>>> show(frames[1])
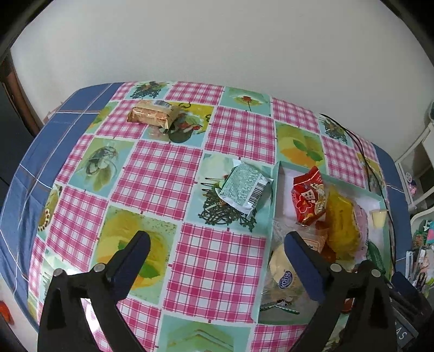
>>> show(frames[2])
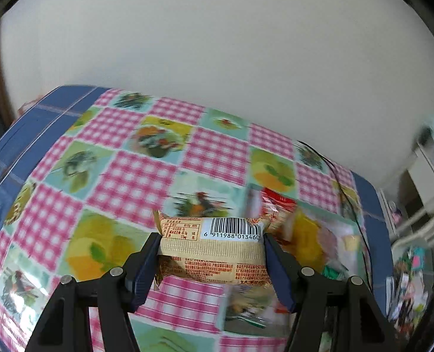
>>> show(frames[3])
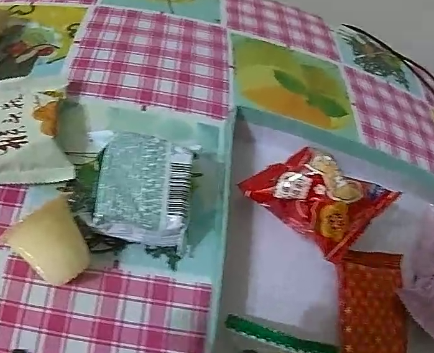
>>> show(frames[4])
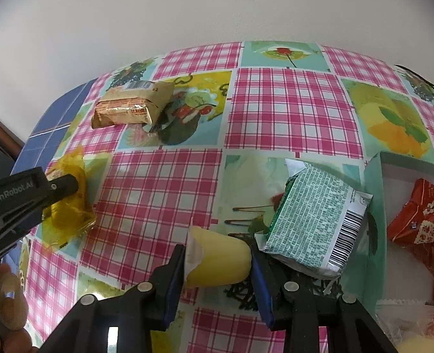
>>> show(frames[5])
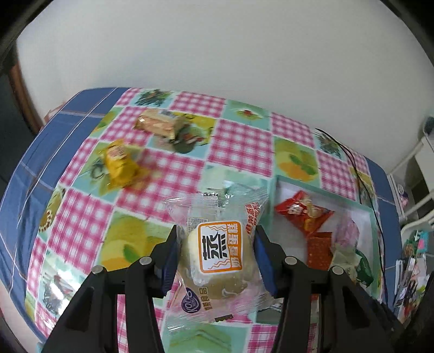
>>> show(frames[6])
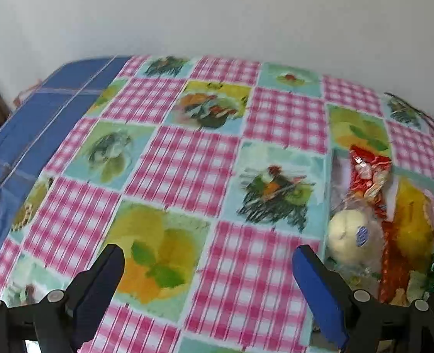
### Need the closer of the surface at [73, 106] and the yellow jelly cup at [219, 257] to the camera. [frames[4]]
The yellow jelly cup at [219, 257]

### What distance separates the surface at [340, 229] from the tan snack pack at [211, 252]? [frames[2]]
36.2 centimeters

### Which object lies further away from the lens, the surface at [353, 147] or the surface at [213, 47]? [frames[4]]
The surface at [213, 47]

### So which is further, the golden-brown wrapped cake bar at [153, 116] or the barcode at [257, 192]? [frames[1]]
The golden-brown wrapped cake bar

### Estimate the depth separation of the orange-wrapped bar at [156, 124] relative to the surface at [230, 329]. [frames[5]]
11.5 centimeters

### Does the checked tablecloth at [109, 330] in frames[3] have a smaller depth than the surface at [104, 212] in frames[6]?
Yes

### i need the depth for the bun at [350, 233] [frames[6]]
17.5 centimeters

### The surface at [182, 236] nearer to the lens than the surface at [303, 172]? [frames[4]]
No

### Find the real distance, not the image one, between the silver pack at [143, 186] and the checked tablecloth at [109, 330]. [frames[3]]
7.8 centimeters

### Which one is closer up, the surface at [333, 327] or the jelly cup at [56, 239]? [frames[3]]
The jelly cup at [56, 239]

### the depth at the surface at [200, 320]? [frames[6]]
19.3 centimeters

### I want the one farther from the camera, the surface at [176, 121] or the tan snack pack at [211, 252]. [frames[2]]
The surface at [176, 121]

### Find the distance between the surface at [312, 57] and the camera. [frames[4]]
20.6 centimeters

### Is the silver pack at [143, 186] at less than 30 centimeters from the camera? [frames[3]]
Yes

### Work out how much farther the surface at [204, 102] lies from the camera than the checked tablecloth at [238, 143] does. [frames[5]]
5.1 centimeters

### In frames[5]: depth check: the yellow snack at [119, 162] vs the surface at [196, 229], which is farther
The yellow snack at [119, 162]

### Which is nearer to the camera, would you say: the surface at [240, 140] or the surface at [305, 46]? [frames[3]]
The surface at [240, 140]

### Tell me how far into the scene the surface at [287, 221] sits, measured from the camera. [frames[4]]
10.2 centimeters

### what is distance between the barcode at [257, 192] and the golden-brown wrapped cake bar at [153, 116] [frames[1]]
21.4 centimeters

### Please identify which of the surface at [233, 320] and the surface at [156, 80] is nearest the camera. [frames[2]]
The surface at [233, 320]

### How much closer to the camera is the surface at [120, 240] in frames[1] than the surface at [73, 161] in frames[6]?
12.0 centimeters

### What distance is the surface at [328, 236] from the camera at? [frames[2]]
26.2 centimeters

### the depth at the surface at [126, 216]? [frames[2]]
23.7 centimeters

